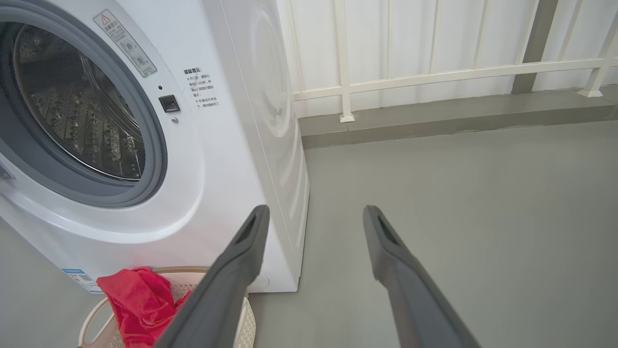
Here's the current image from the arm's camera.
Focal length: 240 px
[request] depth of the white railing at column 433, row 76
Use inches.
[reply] The white railing at column 433, row 76 appears at a camera distance of 39.1 inches.
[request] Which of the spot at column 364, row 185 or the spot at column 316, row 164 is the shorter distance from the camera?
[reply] Between the spot at column 364, row 185 and the spot at column 316, row 164, the one more in the foreground is the spot at column 364, row 185.
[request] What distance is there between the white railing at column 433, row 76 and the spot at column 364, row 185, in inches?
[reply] The white railing at column 433, row 76 and the spot at column 364, row 185 are 23.3 inches apart.
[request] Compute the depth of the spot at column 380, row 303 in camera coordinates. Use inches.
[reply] Measured from the camera, the spot at column 380, row 303 is 19.0 inches away.
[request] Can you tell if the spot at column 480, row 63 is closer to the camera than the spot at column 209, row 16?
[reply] No.
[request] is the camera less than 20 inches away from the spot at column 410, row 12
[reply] No.
